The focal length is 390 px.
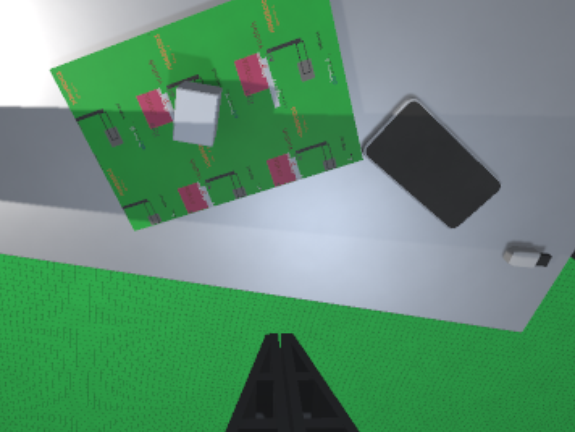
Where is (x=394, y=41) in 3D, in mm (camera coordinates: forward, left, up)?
(356, -92, 151)

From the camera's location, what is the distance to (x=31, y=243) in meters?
0.404

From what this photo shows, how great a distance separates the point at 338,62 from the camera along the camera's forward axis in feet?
1.142

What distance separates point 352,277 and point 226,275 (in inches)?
5.68

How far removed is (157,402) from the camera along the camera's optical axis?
141.6 cm

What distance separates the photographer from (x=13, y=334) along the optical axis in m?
1.232

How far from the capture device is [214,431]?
1.507m

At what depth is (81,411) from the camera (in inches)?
55.42

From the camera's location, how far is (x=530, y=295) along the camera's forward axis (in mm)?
491

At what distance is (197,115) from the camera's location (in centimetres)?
31.0

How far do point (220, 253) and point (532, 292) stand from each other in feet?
1.214

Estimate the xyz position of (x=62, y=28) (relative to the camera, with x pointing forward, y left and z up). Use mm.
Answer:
(324, 191, 158)
